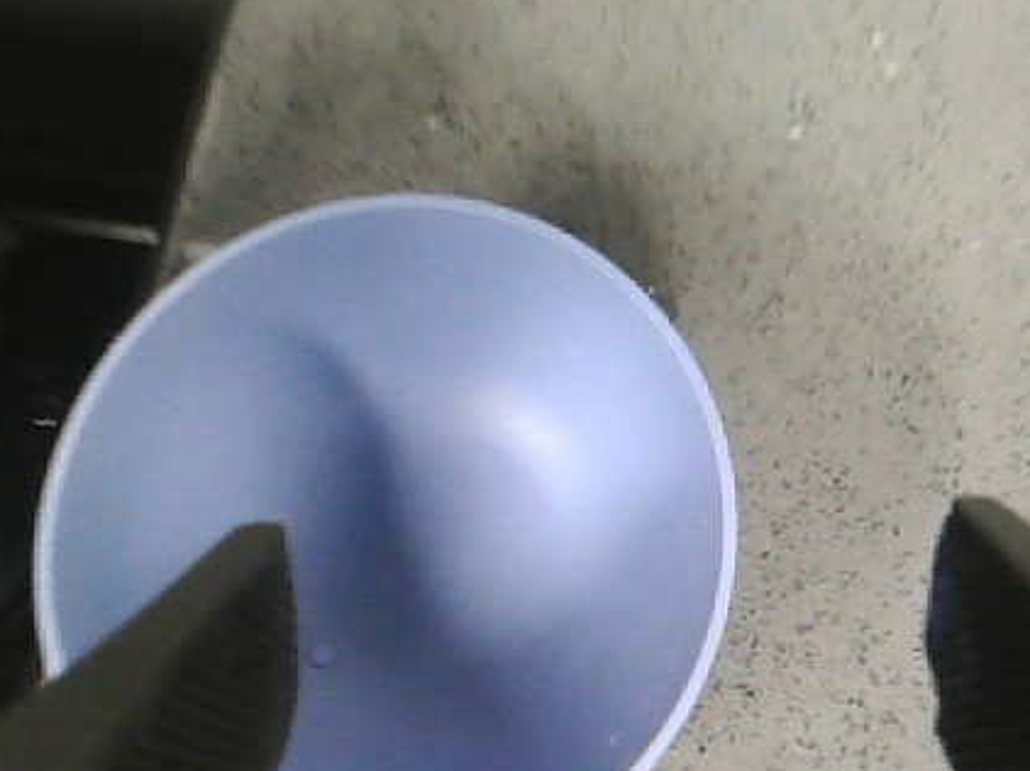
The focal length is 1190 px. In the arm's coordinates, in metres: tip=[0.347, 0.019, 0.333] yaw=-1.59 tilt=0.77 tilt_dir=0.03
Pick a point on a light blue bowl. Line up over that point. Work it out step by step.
Light blue bowl: pixel (467, 520)
Going straight down, the gripper lands at: (660, 697)
Offset right in the image ≈ -0.050 m
Offset up in the image ≈ 0.049 m
Image right, in the arm's axes = (cos(yaw), sin(yaw)) = (cos(-1.59), sin(-1.59)) = (-0.019, -1.000)
Image up, in the arm's axes = (-sin(yaw), cos(yaw)) = (1.000, -0.019)
Move = offset right · image right + offset up · image up = -0.050 · (-0.019, -1.000) + 0.049 · (1.000, -0.019) = (0.050, 0.049) m
New position = tip + move = (0.347, 0.019) + (0.050, 0.049) = (0.397, 0.068) m
Distance to move = √(0.050² + 0.049²) = 0.070 m
Lined up to begin with (within 0.02 m)? 0.070 ≥ 0.02, so no
